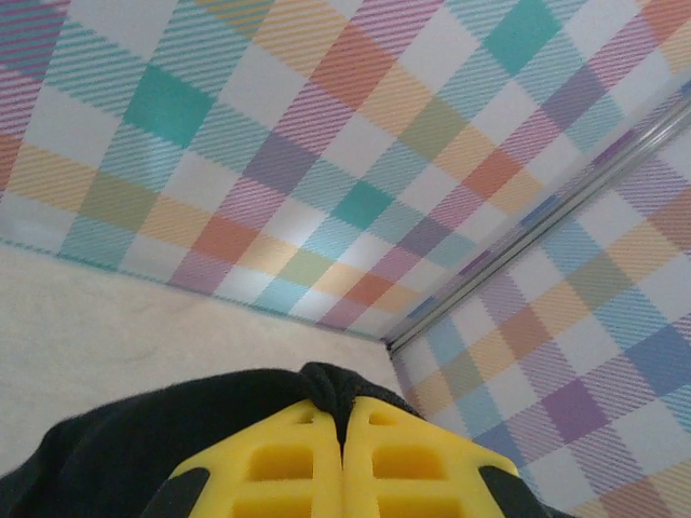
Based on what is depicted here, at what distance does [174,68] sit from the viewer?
1.678 ft

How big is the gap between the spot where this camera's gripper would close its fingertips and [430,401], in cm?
98.6

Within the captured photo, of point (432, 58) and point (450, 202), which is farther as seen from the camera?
point (450, 202)

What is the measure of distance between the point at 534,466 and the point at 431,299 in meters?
0.41

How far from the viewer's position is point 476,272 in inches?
38.43

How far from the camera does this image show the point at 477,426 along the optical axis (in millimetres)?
900

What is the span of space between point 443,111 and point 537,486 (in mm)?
694

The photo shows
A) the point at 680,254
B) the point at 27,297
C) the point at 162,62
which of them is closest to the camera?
the point at 162,62

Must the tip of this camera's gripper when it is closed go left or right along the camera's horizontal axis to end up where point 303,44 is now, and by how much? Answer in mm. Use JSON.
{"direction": "left", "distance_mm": 45}

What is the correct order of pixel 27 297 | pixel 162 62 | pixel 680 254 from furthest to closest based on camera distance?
pixel 680 254 > pixel 27 297 > pixel 162 62

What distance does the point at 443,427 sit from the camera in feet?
3.15

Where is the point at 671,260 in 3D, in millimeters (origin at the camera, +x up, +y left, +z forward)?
(0, -574, 725)

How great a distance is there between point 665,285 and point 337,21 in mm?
688

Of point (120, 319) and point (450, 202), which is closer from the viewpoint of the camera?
point (120, 319)

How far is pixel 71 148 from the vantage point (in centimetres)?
54.9

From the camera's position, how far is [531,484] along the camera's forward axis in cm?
78.6

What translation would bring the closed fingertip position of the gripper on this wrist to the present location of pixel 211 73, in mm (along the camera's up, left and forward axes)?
(269, 161, 434)

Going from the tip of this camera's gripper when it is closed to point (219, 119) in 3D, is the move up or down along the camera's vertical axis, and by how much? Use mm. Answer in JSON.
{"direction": "up", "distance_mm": 227}

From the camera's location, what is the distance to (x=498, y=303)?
3.108 ft

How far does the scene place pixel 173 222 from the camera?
2.215 feet

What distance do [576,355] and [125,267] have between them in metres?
0.83

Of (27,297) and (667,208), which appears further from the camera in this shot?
(667,208)

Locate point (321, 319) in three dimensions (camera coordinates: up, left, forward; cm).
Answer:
(-13.6, 4.1, 96.9)

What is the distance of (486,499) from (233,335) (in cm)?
75.2

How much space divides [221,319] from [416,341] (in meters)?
0.53

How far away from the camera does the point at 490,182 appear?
793 millimetres

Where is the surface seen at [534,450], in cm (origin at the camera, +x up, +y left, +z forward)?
(-36.3, -37.3, 80.1)
